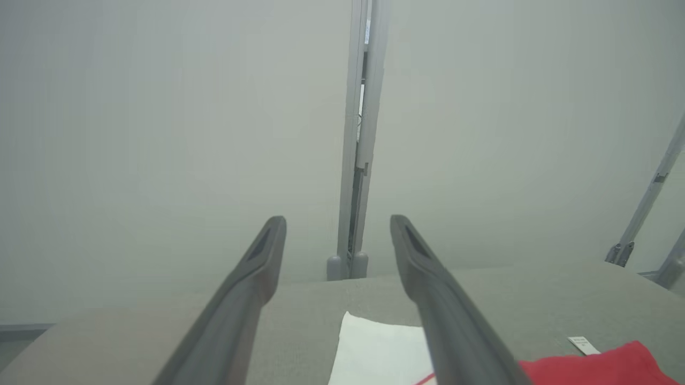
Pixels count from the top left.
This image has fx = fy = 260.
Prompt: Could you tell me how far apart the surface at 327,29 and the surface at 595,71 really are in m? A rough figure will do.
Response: 0.69 m

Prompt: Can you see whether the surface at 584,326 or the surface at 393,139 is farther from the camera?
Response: The surface at 393,139

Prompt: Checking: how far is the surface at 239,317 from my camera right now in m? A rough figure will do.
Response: 0.07 m

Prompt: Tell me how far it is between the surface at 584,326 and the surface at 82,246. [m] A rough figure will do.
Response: 1.03 m

